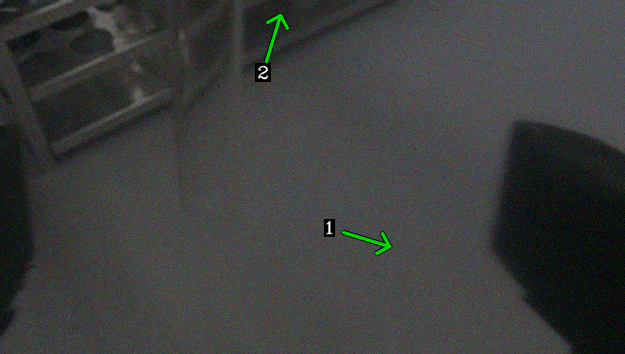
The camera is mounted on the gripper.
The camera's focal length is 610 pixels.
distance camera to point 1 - 0.227 m
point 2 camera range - 0.302 m
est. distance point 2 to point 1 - 0.136 m
